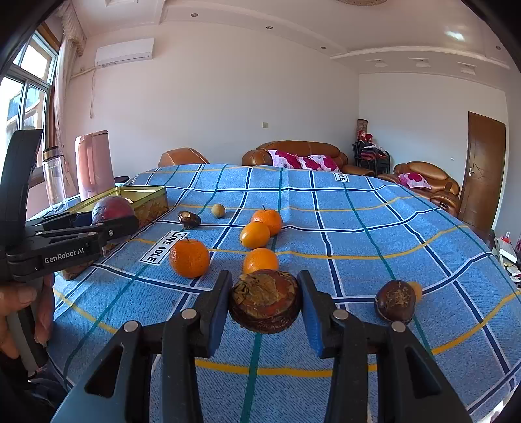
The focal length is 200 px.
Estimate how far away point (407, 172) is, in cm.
278.3
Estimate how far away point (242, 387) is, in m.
0.102
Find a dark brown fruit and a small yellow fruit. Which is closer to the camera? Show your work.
Dark brown fruit: at (189, 219), depth ≈ 30.9 cm
Small yellow fruit: at (218, 210), depth ≈ 36.4 cm
Depths: 30.9 < 36.4
Closer: dark brown fruit
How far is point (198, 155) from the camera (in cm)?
149.1
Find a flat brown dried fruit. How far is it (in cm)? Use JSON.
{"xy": [265, 299], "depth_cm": 9.5}
